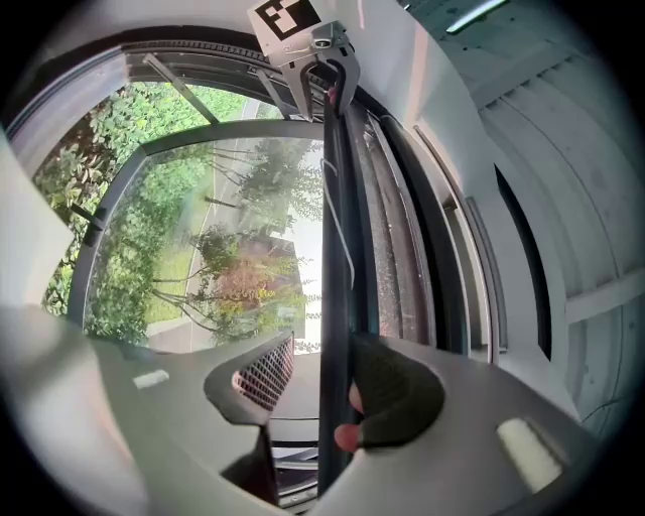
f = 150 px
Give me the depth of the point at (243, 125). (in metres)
About 0.326 metres from the camera.
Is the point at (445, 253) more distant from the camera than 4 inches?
yes
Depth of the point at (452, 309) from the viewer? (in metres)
Roughly 0.157 metres from the viewpoint.
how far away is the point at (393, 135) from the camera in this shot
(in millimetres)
Close to 274 millimetres.
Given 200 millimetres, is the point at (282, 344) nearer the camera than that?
yes
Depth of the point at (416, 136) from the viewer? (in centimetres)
Its depth is about 34.2 centimetres.
